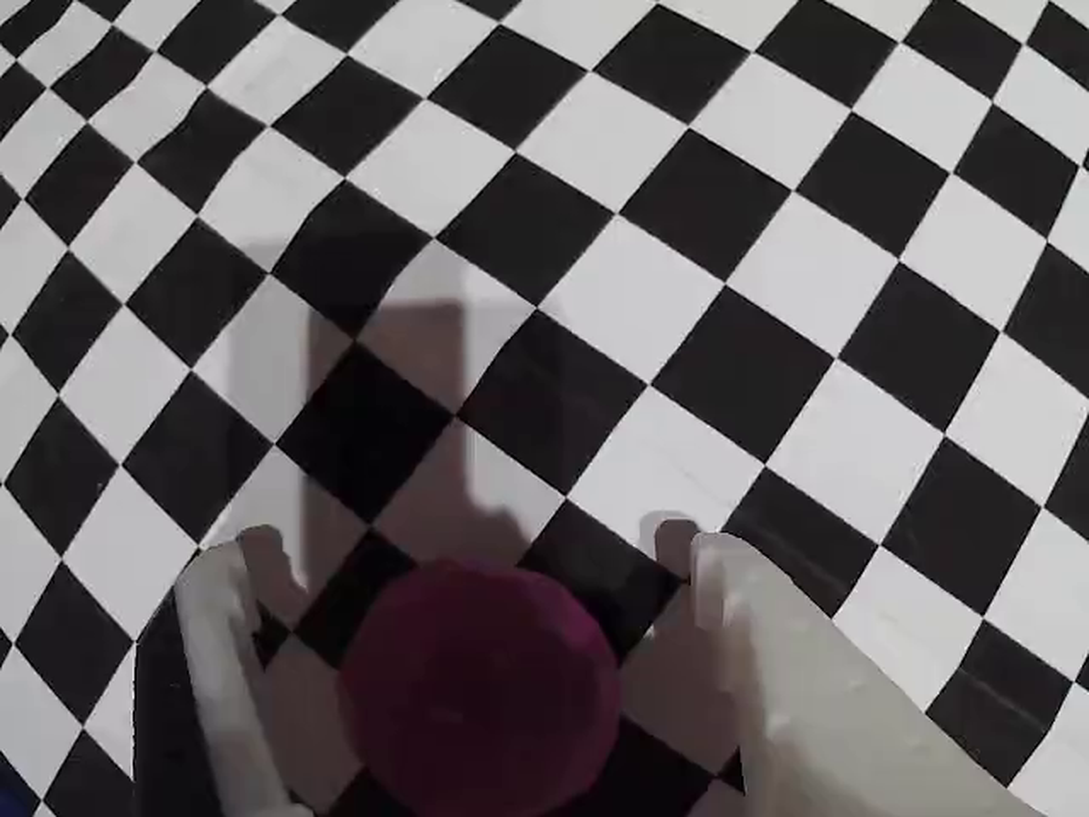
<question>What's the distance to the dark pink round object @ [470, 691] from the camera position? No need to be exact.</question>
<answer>4 inches, roughly.</answer>
